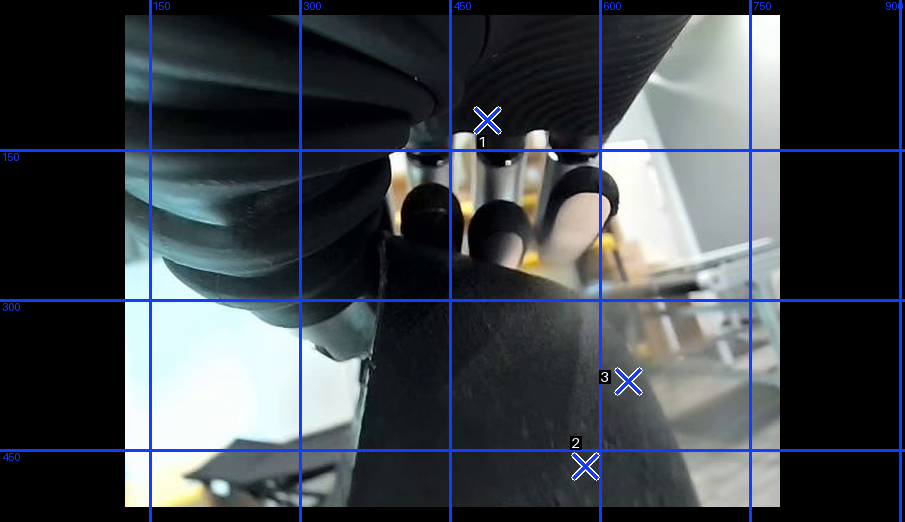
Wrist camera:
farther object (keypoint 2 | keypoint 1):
Keypoint 1.
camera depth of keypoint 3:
7.9 cm.
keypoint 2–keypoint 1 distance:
8.0 cm.
